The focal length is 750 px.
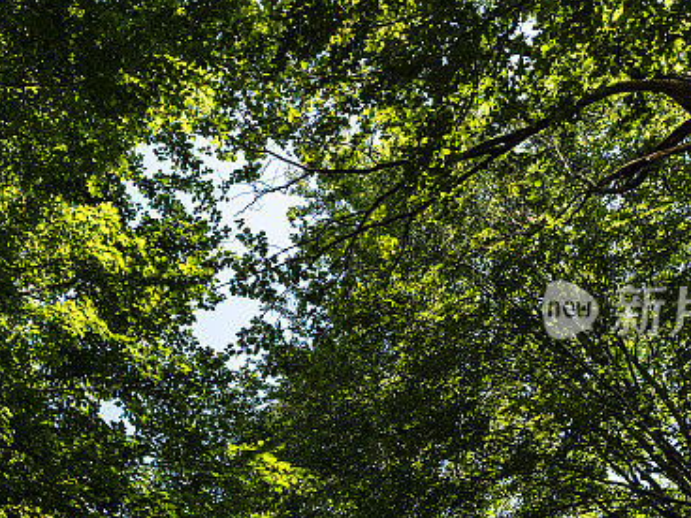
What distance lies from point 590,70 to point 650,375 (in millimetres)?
5060

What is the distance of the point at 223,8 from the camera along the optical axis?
21.4ft

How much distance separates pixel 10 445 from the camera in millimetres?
5918

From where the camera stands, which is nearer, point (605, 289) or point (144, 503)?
point (144, 503)

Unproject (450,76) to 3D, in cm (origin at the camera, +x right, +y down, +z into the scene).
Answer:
(80, -146, 647)

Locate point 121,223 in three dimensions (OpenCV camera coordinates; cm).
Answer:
(-241, -39, 784)

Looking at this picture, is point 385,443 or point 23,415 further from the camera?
point 385,443

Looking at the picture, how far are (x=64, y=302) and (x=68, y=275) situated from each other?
1.05ft

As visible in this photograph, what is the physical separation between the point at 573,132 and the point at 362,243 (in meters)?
4.57

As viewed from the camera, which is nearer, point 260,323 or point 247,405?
point 260,323

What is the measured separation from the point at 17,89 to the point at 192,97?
202cm

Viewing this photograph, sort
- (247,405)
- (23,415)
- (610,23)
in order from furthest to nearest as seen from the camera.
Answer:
1. (247,405)
2. (610,23)
3. (23,415)

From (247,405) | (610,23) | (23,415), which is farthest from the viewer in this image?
(247,405)

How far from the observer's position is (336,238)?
25.0ft

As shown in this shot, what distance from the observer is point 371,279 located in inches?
341

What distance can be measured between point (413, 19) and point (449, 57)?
3.03 feet

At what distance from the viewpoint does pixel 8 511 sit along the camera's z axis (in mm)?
6070

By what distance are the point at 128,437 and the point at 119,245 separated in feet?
6.93

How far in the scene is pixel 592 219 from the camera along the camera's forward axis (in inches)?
408

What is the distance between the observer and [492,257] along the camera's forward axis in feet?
33.1

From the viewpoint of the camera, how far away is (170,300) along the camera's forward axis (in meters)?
7.60

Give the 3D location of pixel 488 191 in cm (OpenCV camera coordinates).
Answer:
(228, -109, 1327)

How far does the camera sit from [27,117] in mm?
6764
